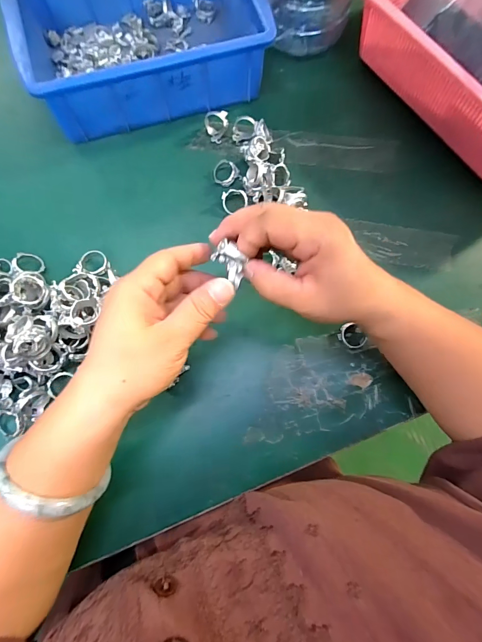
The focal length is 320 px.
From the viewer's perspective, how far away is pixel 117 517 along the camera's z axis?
26.9 centimetres

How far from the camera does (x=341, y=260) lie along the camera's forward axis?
0.202m

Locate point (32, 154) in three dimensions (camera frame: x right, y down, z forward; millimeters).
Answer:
(-232, -186, 360)

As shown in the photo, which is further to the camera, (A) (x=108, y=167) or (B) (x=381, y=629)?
(A) (x=108, y=167)

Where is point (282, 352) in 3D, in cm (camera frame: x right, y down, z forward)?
(4.0, 3.0, 30.8)

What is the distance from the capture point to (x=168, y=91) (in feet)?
1.099

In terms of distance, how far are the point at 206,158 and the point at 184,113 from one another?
5.7 centimetres

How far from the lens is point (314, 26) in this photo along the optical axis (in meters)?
0.380

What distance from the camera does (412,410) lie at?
0.978 ft

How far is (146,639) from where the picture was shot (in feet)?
0.509

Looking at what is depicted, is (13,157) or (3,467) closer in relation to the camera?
(3,467)

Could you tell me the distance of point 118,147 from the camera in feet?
1.185

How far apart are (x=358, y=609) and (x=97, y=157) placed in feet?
1.430

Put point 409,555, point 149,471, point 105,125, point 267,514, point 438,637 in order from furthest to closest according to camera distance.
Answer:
point 105,125 → point 149,471 → point 267,514 → point 409,555 → point 438,637

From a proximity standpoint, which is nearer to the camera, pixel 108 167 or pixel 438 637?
pixel 438 637

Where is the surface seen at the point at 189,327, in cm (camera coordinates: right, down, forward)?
(-3.1, 0.4, 19.7)

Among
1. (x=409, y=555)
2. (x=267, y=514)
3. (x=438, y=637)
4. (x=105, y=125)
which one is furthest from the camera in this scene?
(x=105, y=125)

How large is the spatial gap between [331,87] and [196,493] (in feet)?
1.532

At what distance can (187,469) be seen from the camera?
0.285 metres

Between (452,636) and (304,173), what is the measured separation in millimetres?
363

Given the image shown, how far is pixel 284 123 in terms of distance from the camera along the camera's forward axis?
373mm

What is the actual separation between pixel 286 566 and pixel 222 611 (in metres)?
0.041

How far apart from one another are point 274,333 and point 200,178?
0.624ft
